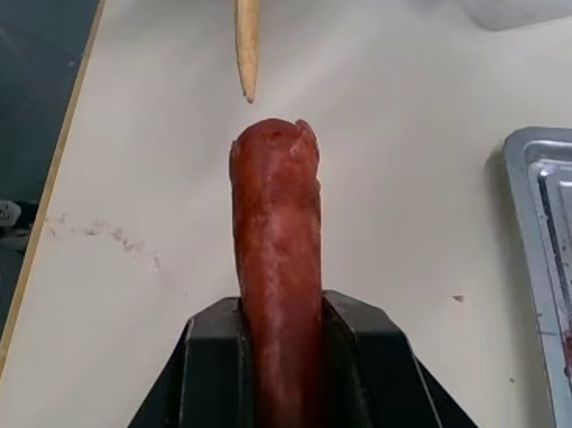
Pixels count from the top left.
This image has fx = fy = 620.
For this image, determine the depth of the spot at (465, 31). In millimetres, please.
310 mm.
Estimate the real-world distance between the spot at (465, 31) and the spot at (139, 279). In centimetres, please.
20.1 cm.
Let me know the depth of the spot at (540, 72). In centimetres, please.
29.3 cm.
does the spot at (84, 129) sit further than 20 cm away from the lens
Yes.
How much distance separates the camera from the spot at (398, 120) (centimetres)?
27.1 cm.
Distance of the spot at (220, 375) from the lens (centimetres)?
6.8 cm.
